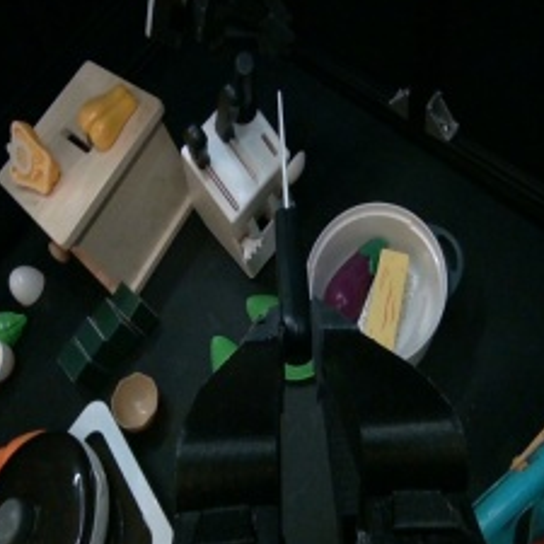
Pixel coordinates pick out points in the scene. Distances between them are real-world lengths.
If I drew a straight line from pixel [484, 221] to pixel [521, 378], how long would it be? 11.9 centimeters.
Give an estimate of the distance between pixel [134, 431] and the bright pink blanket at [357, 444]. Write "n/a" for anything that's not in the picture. n/a
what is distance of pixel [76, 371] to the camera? 39.1 centimeters.
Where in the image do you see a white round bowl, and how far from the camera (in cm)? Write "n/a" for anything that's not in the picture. [426, 303], 33.4 centimeters
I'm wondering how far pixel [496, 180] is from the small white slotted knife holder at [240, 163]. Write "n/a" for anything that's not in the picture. 24.6 centimeters.
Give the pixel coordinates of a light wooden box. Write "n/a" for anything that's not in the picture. [105, 175]
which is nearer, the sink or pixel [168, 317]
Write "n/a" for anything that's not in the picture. n/a
